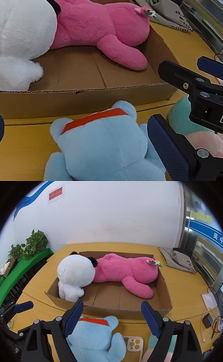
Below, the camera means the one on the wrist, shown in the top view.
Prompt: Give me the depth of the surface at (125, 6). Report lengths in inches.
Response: 16.5 inches

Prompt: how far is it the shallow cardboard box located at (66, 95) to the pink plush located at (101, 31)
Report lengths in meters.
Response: 0.197 meters

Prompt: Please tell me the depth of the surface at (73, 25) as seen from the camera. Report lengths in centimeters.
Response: 34.3 centimeters

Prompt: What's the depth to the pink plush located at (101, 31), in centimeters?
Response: 38.0 centimeters

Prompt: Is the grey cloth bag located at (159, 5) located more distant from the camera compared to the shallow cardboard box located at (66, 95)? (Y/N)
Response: Y

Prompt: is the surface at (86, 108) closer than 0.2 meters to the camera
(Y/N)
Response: N

